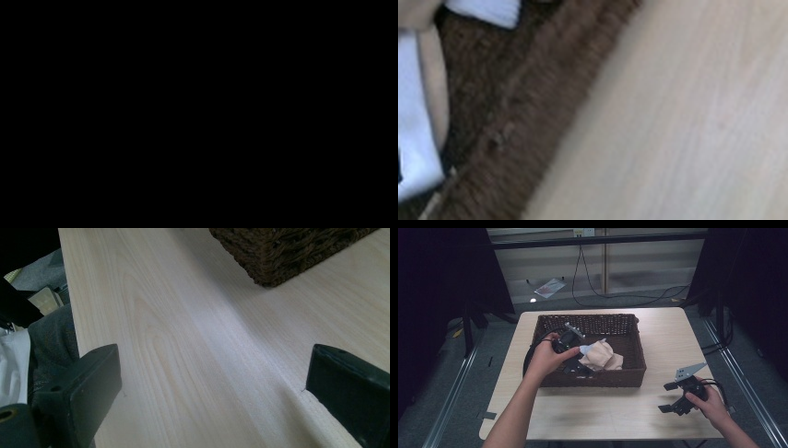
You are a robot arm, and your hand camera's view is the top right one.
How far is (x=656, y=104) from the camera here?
10.63 inches

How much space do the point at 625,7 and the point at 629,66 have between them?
12.4 centimetres

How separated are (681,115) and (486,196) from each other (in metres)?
0.16

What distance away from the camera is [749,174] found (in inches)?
11.16

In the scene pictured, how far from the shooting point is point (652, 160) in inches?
10.42

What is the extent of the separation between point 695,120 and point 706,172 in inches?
1.12

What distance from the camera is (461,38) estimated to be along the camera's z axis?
231 mm

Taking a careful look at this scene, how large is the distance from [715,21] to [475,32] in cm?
14.3

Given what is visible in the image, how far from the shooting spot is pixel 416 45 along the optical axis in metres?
0.21

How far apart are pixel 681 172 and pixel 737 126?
0.04 m

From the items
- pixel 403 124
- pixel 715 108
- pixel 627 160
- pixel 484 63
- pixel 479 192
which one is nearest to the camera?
pixel 479 192

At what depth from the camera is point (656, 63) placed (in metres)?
0.27

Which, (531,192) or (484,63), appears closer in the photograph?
(531,192)

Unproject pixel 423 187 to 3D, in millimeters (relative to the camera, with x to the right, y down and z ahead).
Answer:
(-68, 31, 197)

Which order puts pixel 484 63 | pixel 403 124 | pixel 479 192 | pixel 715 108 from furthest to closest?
pixel 715 108, pixel 484 63, pixel 403 124, pixel 479 192

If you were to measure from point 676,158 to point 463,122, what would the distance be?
0.379 ft

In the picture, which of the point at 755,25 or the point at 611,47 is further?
the point at 755,25

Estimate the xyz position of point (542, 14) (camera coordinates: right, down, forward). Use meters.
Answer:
(-0.026, -0.049, 0.246)

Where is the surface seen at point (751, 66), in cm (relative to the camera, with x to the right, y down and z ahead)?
(9.4, -2.6, 29.4)

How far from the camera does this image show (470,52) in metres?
0.23

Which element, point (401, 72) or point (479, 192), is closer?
point (479, 192)

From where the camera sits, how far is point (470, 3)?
0.23m

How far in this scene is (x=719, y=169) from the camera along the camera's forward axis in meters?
0.28
